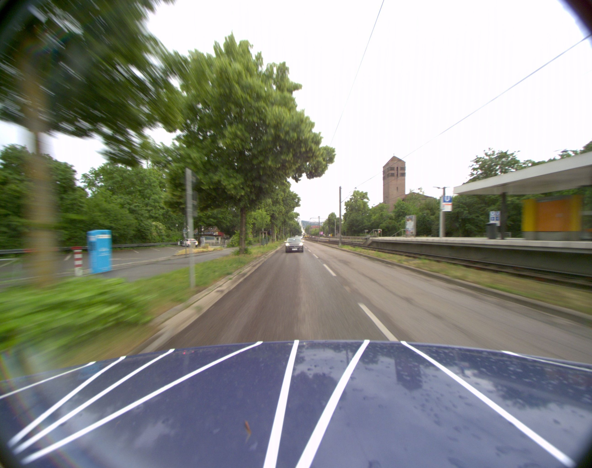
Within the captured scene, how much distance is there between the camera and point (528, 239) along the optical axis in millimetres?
10081

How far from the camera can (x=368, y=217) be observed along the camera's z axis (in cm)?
7448

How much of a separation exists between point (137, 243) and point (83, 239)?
727 centimetres

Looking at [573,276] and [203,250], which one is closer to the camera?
[573,276]

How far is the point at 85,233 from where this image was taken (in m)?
21.4

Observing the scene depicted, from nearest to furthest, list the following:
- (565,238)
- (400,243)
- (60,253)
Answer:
(565,238) < (400,243) < (60,253)

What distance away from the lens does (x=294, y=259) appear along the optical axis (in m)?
13.6

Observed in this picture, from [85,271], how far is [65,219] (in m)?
21.8

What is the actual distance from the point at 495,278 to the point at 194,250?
2360cm

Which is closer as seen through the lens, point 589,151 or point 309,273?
point 309,273

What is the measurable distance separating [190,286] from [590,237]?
14967 mm

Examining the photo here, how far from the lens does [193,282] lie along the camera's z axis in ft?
20.9

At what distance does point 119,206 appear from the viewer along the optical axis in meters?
26.7

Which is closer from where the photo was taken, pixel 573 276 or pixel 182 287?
pixel 182 287

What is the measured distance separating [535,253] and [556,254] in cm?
67

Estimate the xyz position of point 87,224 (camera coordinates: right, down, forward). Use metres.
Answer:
(-22.16, -1.30, 21.97)

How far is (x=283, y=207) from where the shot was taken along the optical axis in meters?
33.3

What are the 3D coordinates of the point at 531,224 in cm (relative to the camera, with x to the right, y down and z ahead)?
(1123, -59, 999)

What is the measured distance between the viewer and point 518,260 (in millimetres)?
9187

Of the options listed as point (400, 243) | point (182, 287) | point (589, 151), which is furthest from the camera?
point (589, 151)

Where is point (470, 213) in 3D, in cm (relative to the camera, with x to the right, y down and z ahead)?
(2981, -392, 3569)

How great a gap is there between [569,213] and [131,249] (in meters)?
38.8

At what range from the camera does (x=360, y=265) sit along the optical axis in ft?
36.5
